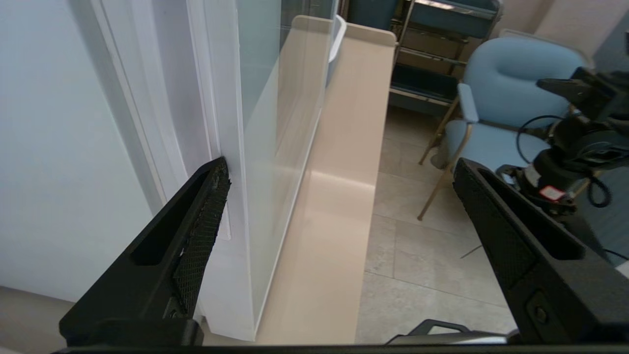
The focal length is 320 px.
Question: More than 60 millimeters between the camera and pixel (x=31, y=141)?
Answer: Yes

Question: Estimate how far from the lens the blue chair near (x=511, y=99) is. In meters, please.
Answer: ~1.495 meters

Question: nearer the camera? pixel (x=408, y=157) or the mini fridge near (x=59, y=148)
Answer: The mini fridge near (x=59, y=148)

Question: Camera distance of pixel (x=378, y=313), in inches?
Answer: ~50.2 inches

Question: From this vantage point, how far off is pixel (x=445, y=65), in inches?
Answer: ~83.2 inches

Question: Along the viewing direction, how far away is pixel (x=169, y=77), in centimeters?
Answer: ~10.5 centimeters

